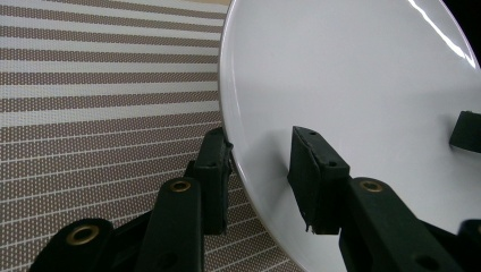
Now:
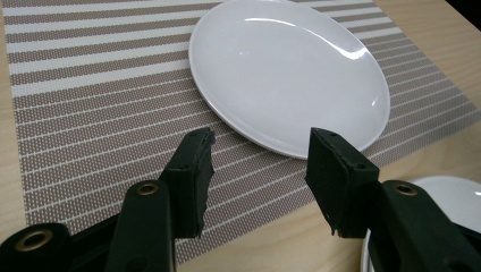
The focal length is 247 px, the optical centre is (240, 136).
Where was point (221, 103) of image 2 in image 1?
hidden
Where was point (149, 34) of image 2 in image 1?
[133, 68]
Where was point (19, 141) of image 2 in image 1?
out of view
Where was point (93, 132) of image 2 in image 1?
[47, 184]
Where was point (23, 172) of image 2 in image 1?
out of view
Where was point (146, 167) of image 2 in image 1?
hidden
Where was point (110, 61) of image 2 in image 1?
[83, 96]
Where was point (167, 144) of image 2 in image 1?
[131, 206]
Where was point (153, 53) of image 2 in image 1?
[134, 92]
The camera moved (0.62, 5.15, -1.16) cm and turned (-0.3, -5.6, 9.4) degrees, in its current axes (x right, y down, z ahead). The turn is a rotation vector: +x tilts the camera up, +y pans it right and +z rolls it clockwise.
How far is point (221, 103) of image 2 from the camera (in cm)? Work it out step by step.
In image 1: hidden, so can't triangulate
Estimated depth ≈ 20.5 cm
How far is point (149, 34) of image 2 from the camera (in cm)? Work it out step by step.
In image 1: (133, 68)
Lens distortion: small
Corrected for the turn = (133, 68) rotated by (0.3, 5.6, -9.4) degrees = (151, 85)
Parallax in y = 85 - 34 = 51 px
Pixels from centre = 85 - 136 = -51 px
Depth = (focal length * move down - pixels from centre * move ahead) / parallax = (247 * 5.15 - (-51) * (-1.16)) / 51 = (1272.05 - 59.16) / 51 = 1212.89 / 51 = 23.8 cm
